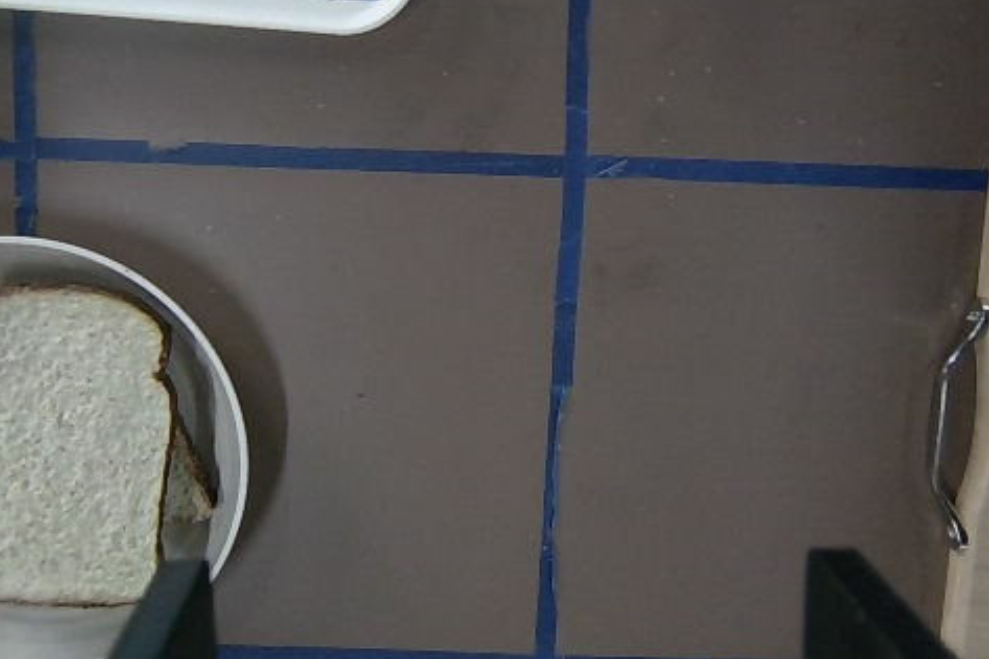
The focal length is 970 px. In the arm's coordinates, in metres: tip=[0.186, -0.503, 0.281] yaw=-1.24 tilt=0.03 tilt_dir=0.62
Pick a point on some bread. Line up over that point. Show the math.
Bread: at (38, 467)
Spot straight below the gripper: (465, 314)
Offset right in the picture ≈ -0.182 m
Offset up in the picture ≈ -0.055 m
Picture right, in the arm's axes = (cos(yaw), sin(yaw)) = (cos(-1.24), sin(-1.24)) = (0.325, -0.946)
Picture up, in the arm's axes = (-sin(yaw), cos(yaw)) = (0.946, 0.325)
Move = offset right · picture right + offset up · picture up = -0.182 · (0.325, -0.946) + (-0.055) · (0.946, 0.325) = (-0.111, 0.154) m
Goal = tip + move = (0.186, -0.503) + (-0.111, 0.154) = (0.075, -0.349) m
Length of the move = √((-0.111)² + 0.154²) = 0.190 m
Lined up before the move (within 0.02 m)? 0.190 ≥ 0.02, so no
